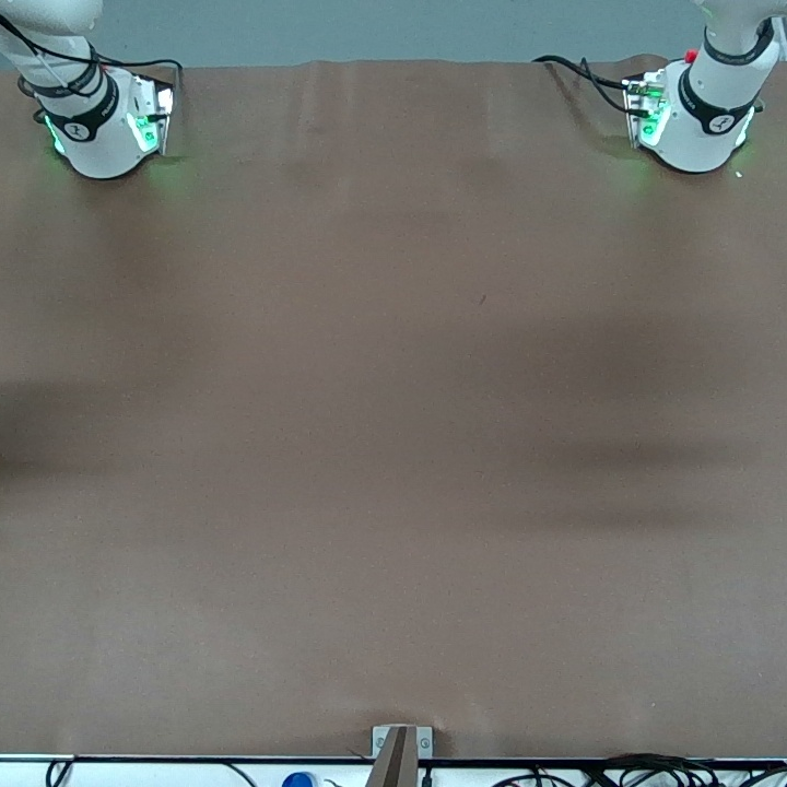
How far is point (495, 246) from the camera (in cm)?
123.6
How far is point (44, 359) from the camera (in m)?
1.176
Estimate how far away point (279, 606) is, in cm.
103.3
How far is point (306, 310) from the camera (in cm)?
119.6
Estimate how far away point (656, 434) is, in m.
1.112
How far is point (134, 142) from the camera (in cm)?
126.6
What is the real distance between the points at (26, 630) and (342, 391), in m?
0.569
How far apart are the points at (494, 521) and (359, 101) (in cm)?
81.1
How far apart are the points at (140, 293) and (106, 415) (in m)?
0.219
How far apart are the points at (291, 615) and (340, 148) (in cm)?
81.1
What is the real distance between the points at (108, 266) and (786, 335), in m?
1.133
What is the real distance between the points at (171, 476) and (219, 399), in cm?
14.0
